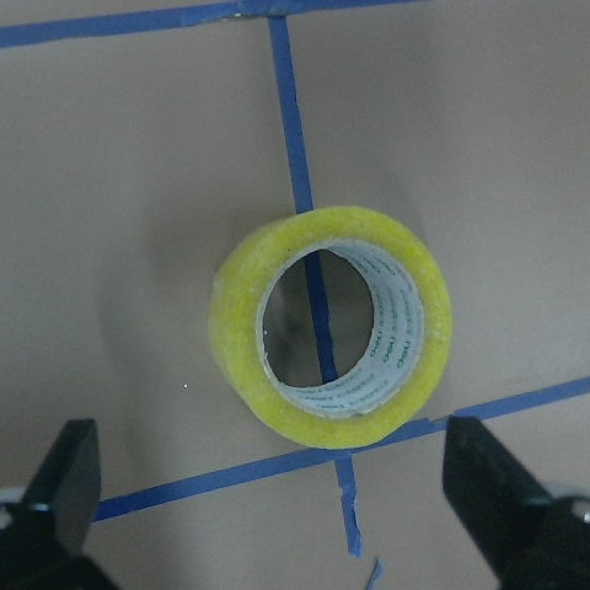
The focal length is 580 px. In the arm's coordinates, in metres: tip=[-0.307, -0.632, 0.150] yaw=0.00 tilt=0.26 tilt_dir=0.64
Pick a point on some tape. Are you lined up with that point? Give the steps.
Tape: at (346, 412)
Going straight down, the gripper lands at: (199, 352)
Offset right in the image: about 0.063 m
Offset up in the image: about -0.025 m
Image right, in the arm's axes = (cos(yaw), sin(yaw)) = (cos(0.00), sin(0.00)) = (1.000, 0.000)
Image up, in the arm's axes = (-sin(yaw), cos(yaw)) = (0.000, 1.000)
Move = offset right * image right + offset up * image up = 0.063 * (1.000, 0.000) + (-0.025) * (0.000, 1.000) = (0.063, -0.025) m
Target = tip + move = (-0.307, -0.632) + (0.063, -0.025) = (-0.244, -0.657) m
Distance to move = sqrt(0.063^2 + (-0.025)^2) = 0.068 m
Lined up (within 0.02 m)? 0.068 >= 0.02, so no
